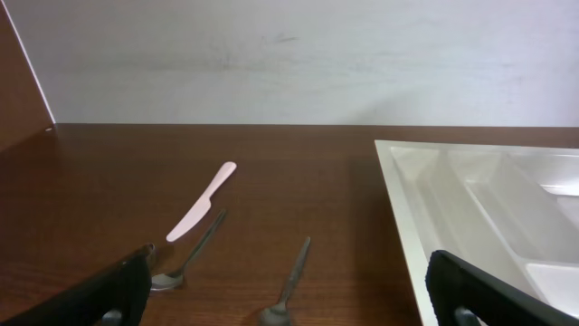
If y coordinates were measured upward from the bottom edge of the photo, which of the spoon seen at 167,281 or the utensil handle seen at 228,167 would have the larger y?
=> the utensil handle
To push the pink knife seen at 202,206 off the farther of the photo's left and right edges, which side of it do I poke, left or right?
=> left
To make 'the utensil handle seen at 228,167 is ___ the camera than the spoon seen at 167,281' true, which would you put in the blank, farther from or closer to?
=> farther from
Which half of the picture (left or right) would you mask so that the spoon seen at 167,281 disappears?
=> left
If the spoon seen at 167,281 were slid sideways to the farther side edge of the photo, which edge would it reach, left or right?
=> right
